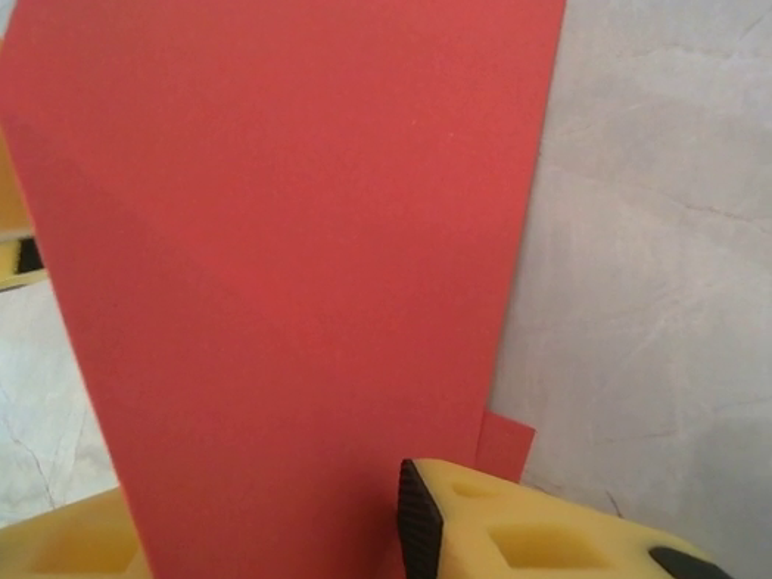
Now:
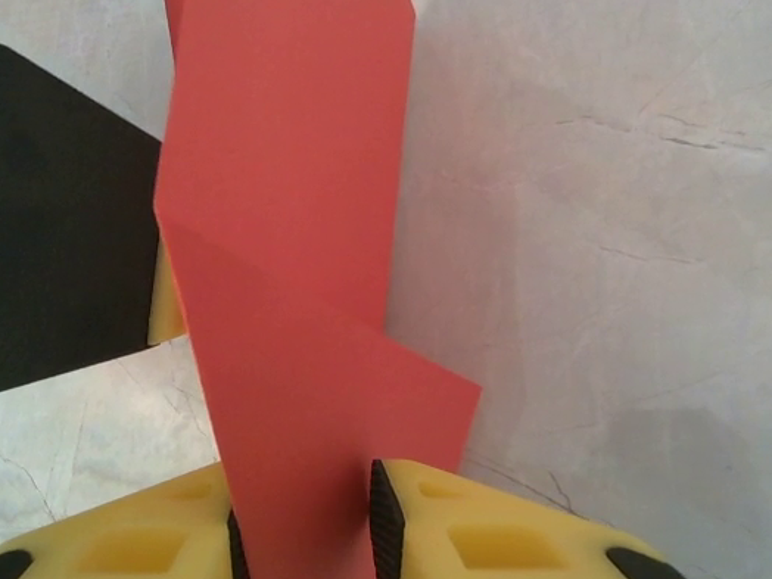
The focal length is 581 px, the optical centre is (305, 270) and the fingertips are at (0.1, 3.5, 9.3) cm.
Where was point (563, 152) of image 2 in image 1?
[639, 88]
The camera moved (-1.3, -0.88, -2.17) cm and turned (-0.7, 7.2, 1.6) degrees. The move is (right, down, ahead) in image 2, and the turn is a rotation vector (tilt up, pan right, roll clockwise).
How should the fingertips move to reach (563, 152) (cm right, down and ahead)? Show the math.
In image 1: (639, 88)
Lens distortion: small
With the camera's turn undone = (639, 88) rotated by (0.7, -7.2, -1.6) degrees = (544, 84)
Shift in y = 84 - 152 = -68 px
Pixels from centre = 84 - 270 = -186 px
Depth = (focal length * move down - pixels from centre * move ahead) / shift = (581 * (-0.88) - (-186) * (-2.17)) / (-68) = (-511.28 - 403.62) / (-68) = -914.9 / (-68) = 13.5 cm
Right of the camera = (x - centre x) * depth / focal length = (563 - 305) * 13.5 / 581 = 6.0 cm
Down from the camera = (y - centre y) * depth / focal length = (152 - 270) * 13.5 / 581 = -2.7 cm
From the fingertips = (right, down, depth) - fingertips = (6.0, -2.7, 13.5) - (0.1, 3.5, 9.3) = (5.9, -6.2, 4.2) cm
Between the fingers? no
